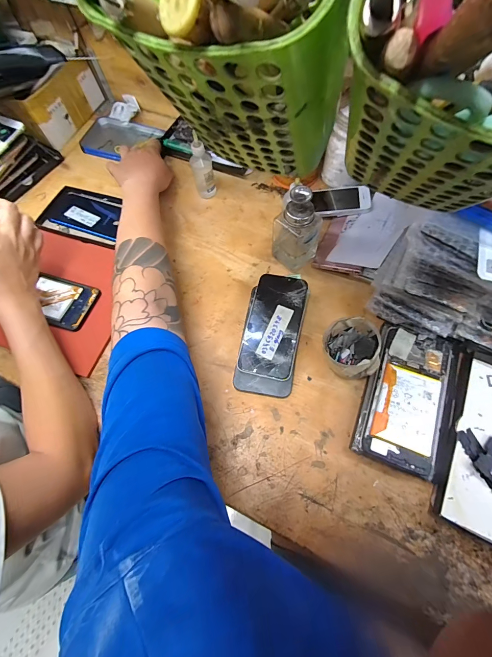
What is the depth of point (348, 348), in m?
0.36
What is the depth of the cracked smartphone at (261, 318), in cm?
42.1
